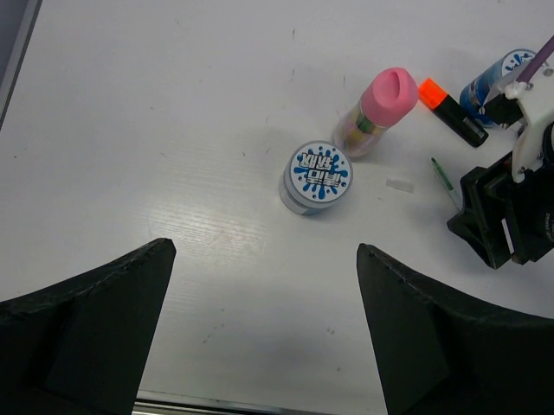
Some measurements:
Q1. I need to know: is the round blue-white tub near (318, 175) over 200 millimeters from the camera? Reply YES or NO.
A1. YES

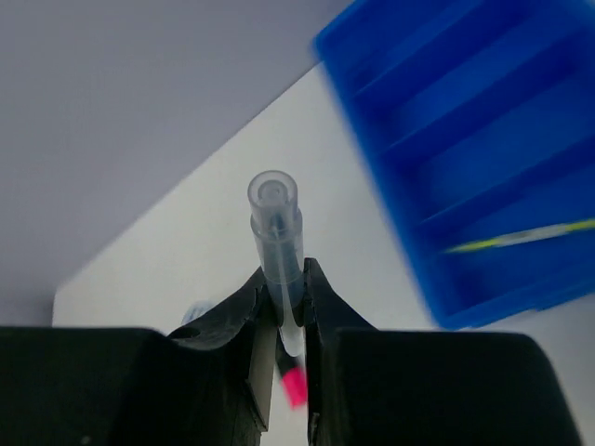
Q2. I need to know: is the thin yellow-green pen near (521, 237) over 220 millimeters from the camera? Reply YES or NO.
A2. YES

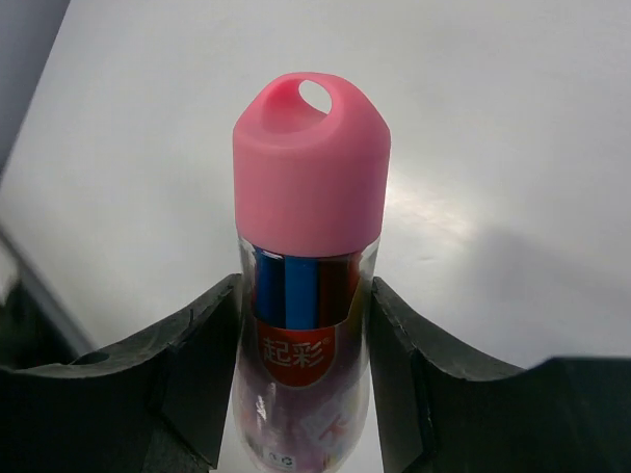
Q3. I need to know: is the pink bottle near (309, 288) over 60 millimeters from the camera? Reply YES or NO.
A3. YES

